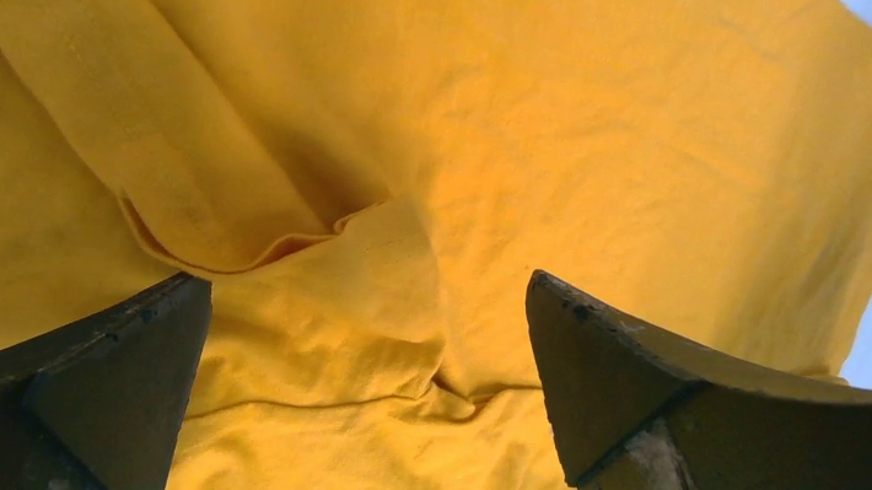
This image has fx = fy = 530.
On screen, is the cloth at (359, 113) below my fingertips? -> No.
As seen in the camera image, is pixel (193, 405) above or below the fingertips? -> In the camera image, pixel (193, 405) is below the fingertips.
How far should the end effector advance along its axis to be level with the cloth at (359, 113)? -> Still 5.0 cm.
